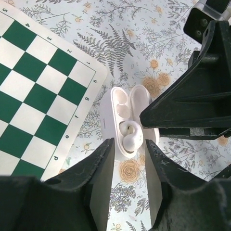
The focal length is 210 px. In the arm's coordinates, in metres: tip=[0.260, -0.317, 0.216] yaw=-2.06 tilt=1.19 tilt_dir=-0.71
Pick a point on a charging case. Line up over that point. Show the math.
Charging case: at (116, 99)
Where the gripper would land: (68, 159)
Error right in the image ≈ 0.002 m
Error up in the image ≈ 0.044 m
Image right, in the arm's axes = (cos(yaw), sin(yaw)) = (cos(-2.06), sin(-2.06)) = (-0.470, -0.883)
Image up, in the arm's axes = (-sin(yaw), cos(yaw)) = (0.883, -0.470)
Move = error right * image right + error up * image up = 0.002 * (-0.470, -0.883) + 0.044 * (0.883, -0.470) = (0.038, -0.022) m
Goal = tip + move = (0.260, -0.317) + (0.038, -0.022) = (0.298, -0.339) m
Length of the move = sqrt(0.038^2 + (-0.022)^2) = 0.044 m
Lined up already (within 0.02 m)? 0.044 >= 0.02, so no
